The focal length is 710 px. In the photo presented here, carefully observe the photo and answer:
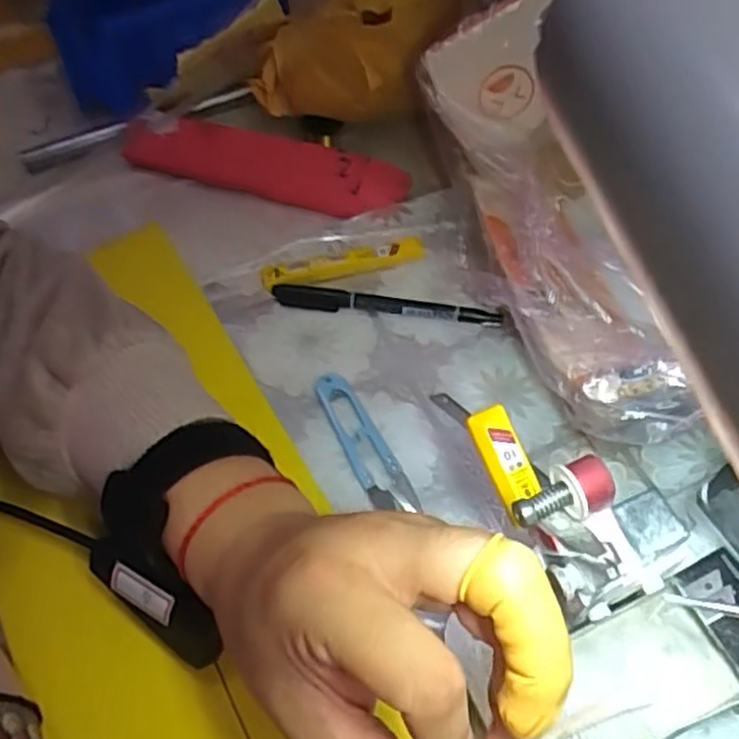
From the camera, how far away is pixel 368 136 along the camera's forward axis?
0.51m

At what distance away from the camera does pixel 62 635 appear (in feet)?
1.11

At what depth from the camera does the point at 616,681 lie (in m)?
0.30

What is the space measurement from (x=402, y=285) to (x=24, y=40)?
1.441 ft

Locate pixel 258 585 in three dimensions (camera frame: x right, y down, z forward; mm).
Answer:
(-33, 64, 211)

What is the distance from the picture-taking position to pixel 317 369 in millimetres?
420

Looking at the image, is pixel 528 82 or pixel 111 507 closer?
pixel 111 507

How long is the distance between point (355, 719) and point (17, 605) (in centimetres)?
21.9

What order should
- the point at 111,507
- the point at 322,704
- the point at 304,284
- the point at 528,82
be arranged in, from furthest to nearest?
the point at 304,284 > the point at 528,82 > the point at 111,507 > the point at 322,704

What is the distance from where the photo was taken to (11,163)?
20.91 inches

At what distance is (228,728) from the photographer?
12.09 inches

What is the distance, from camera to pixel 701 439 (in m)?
0.38

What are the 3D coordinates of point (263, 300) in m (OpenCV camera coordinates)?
(-0.068, -0.044, 0.453)

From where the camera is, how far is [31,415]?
303mm

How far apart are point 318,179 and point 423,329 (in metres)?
0.14

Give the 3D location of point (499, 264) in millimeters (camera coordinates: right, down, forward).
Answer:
(68, -55, 375)

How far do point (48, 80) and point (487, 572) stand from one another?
58.2 cm

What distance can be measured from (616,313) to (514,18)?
0.15 m

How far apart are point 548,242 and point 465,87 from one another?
99mm

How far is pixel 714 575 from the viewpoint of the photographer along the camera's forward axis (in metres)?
0.29

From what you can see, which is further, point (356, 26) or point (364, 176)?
point (364, 176)

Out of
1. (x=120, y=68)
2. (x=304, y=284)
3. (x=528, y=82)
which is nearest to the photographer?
(x=528, y=82)

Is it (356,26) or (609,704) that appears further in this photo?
(356,26)
